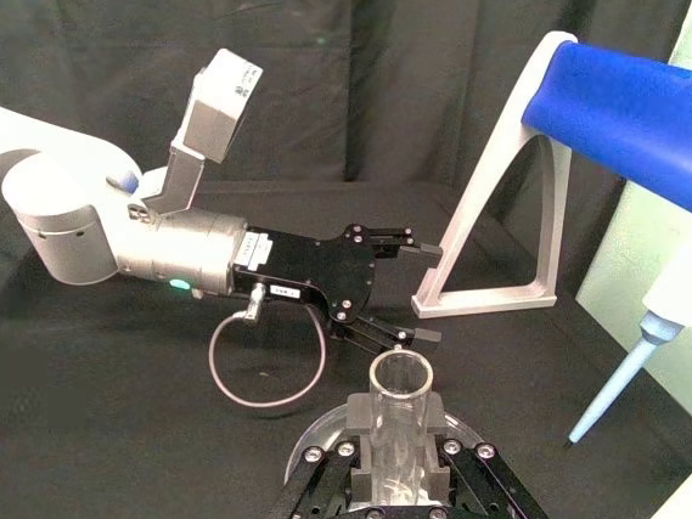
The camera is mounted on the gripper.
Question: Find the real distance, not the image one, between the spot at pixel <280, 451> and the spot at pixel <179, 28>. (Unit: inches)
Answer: approx. 22.0 in

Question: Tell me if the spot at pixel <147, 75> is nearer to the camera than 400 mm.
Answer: no

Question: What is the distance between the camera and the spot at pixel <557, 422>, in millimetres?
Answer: approx. 390 mm

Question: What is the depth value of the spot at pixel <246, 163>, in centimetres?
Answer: approx. 75.0 cm

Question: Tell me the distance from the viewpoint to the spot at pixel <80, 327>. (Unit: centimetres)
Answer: approx. 43.5 cm

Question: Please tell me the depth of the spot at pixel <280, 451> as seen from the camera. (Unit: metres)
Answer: approx. 0.345 m

